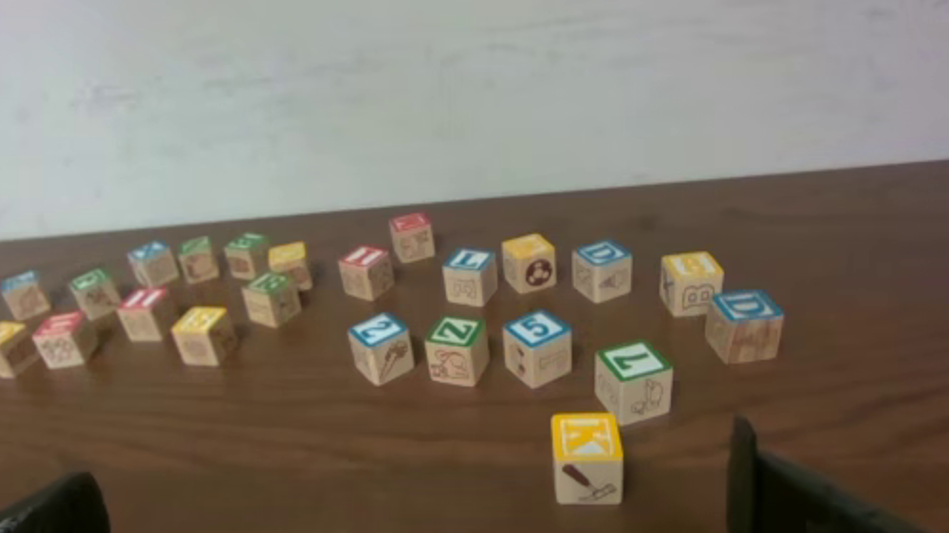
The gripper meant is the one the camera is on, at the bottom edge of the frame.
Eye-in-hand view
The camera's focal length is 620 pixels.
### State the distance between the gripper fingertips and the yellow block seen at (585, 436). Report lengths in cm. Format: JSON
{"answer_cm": 21.5}

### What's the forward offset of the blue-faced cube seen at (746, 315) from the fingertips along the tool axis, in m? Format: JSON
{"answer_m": 0.242}

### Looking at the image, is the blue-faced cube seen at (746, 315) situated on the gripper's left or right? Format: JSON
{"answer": "right"}

